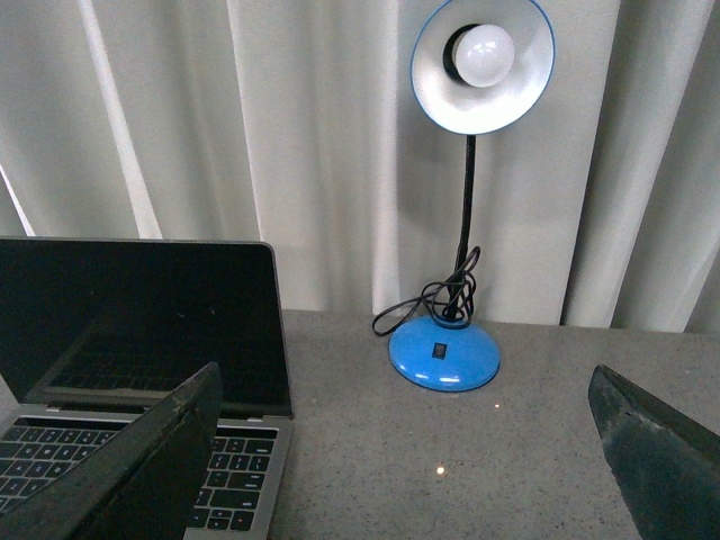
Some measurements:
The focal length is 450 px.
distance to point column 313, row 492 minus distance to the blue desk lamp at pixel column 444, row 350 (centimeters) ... -12.9
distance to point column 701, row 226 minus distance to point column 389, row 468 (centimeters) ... 11.2
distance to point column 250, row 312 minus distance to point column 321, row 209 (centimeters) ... -19.3
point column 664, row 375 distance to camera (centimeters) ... 54.4
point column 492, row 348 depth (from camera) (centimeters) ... 56.6
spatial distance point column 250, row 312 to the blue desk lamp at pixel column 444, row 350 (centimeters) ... 24.9
